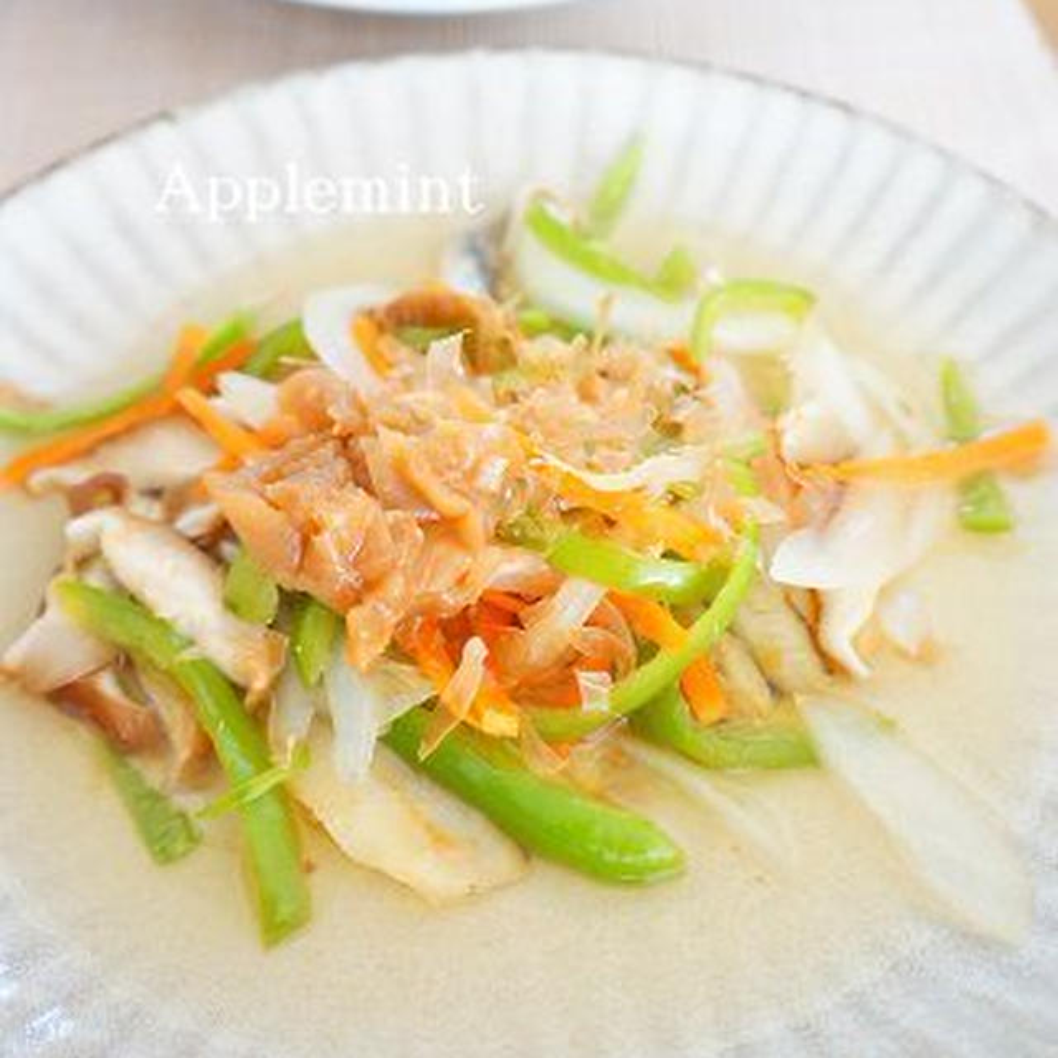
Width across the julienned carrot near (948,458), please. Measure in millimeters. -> That'd be about 5 mm.
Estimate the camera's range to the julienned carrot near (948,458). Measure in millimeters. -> About 416 mm from the camera.
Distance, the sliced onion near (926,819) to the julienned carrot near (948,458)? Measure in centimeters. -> Straight line: 7.3 cm.
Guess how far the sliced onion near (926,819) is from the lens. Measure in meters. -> I'd estimate 0.370 m.
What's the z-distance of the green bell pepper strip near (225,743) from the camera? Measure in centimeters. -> Depth: 37.4 cm.
